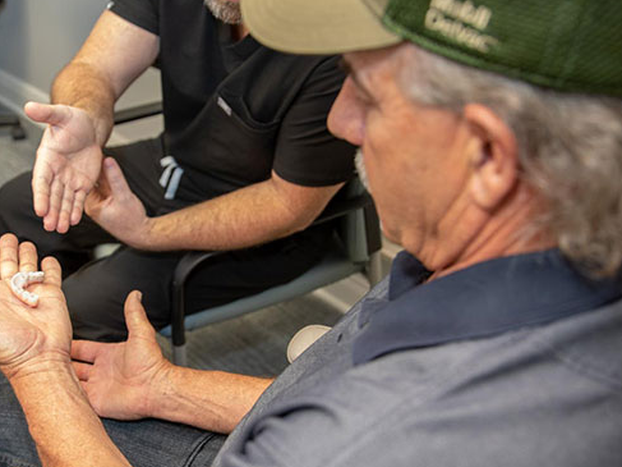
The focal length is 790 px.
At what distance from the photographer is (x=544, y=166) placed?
2.15 feet

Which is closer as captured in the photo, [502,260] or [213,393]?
[502,260]

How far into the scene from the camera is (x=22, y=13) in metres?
2.92

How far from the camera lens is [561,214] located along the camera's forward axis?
67cm

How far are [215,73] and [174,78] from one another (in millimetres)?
103

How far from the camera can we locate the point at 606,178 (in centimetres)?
65

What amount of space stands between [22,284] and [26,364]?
0.42 feet

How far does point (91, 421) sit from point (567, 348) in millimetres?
614

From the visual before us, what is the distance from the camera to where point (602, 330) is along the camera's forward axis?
0.68m

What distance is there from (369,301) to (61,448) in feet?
1.37

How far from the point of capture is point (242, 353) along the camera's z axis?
6.81 feet

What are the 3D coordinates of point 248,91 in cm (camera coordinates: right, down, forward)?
(-12, -27, 152)

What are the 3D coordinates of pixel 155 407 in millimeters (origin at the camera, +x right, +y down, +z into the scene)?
(-231, 257, 1166)

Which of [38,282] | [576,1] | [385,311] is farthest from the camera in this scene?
[38,282]

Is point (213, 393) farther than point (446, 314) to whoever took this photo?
Yes

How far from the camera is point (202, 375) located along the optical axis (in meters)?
1.20

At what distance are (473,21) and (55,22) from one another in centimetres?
243

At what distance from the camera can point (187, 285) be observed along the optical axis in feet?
5.01

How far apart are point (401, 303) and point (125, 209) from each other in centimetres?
83

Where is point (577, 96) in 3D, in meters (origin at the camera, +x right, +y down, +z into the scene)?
(0.22, -0.11, 0.66)

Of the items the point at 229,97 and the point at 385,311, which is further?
the point at 229,97

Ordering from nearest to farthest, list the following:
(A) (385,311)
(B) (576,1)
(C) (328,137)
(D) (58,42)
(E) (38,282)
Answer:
1. (B) (576,1)
2. (A) (385,311)
3. (E) (38,282)
4. (C) (328,137)
5. (D) (58,42)

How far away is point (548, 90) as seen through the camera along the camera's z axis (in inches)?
25.9
